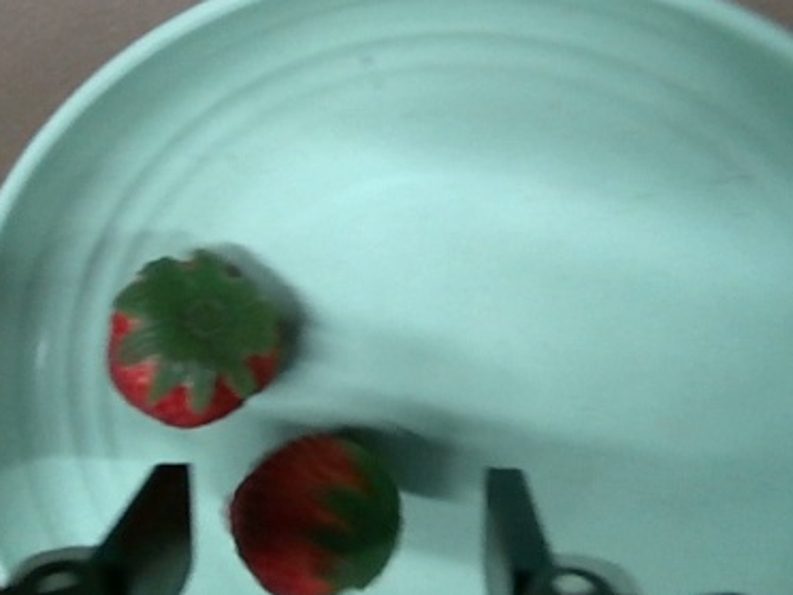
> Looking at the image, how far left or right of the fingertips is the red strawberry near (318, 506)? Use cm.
0.3 left
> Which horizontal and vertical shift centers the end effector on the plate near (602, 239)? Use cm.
5.0 right / 6.1 up
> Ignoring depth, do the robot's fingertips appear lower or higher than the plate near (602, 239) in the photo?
lower
